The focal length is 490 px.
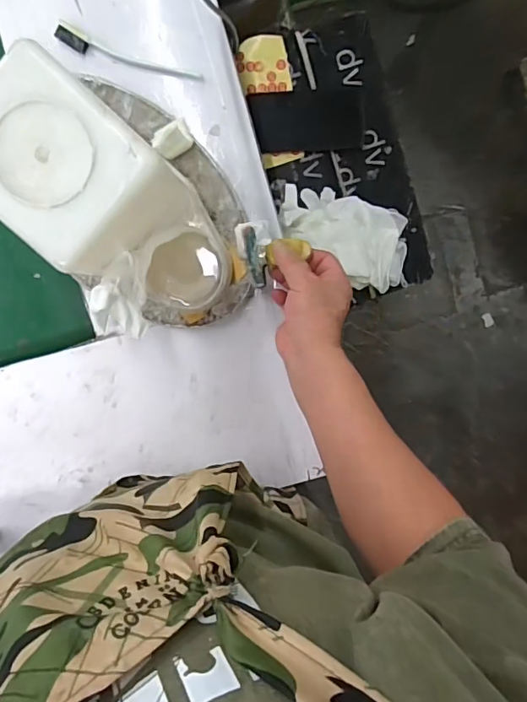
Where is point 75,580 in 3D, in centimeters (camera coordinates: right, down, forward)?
(-10.7, 13.1, 27.6)

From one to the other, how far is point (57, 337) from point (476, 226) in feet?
3.738

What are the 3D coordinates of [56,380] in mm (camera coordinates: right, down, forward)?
(-259, 37, 605)

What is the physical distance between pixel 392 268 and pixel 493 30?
1.068 metres

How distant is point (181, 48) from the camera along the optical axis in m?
0.559

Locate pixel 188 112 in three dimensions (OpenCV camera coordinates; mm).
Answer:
(-88, -279, 568)

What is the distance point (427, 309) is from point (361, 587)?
1184 mm

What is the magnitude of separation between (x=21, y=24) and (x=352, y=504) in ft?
2.071

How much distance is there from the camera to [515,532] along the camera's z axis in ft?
4.680

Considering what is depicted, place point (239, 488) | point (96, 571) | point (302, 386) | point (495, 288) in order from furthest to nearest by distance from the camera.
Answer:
point (495, 288), point (302, 386), point (239, 488), point (96, 571)

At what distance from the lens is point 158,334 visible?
1.951 feet

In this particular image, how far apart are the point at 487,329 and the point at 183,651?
132.7 centimetres

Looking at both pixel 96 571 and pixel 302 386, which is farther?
pixel 302 386

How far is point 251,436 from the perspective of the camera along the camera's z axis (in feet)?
2.020

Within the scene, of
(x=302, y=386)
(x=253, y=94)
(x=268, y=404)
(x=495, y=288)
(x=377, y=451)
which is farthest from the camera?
(x=495, y=288)

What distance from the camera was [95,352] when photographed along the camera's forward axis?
602mm

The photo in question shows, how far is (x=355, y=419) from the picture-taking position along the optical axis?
1.420 feet

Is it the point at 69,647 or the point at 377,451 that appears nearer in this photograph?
the point at 69,647

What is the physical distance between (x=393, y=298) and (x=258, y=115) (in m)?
0.796

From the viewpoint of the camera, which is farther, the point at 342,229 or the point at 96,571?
the point at 342,229

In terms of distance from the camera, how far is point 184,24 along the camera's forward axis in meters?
0.553

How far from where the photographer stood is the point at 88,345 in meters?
0.601

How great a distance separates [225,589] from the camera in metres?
0.234
